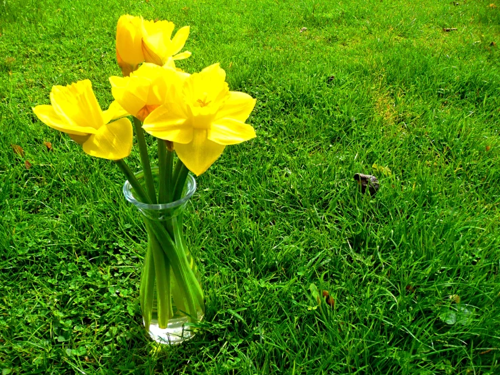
Which of these two is further from the camera: the yellow daffodil at column 202, row 119, the glass vase at column 168, row 268?
A) the yellow daffodil
B) the glass vase
=> B
Need to know how much deeper the green stem at column 161, row 280 is than the daffodil petal at column 59, row 121.
A) 11.0 cm
B) 5.2 cm
C) 2.5 cm
D) 1.2 cm
=> A
what's the real distance the green stem at column 161, row 280 to the glass vase at column 168, row 268
=> 1.4 cm
Estimate the distance that separates the daffodil petal at column 59, row 121 and the bouquet of yellow flowers at column 179, row 134.
A) 5.3 cm
B) 1.8 cm
C) 3.1 cm
D) 9.1 cm
=> D
Can you tell how far the spot at pixel column 280, row 270 is from the camera?
A) 127.6 cm
B) 68.6 cm
C) 36.8 cm
=> B
